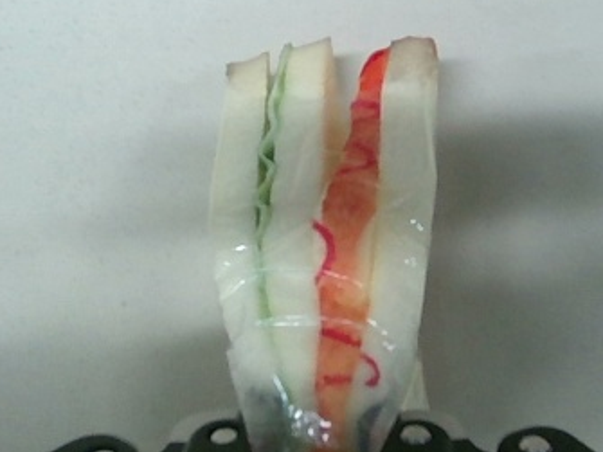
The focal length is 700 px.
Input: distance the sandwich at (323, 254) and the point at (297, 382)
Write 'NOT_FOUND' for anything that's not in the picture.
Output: approx. 2.4 cm
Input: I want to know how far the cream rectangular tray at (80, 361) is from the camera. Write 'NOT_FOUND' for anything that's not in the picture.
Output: NOT_FOUND
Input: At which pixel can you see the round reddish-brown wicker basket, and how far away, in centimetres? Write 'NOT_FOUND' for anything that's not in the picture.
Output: NOT_FOUND
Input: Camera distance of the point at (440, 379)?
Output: approx. 22.9 cm
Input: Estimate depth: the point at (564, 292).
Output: approx. 21.9 cm
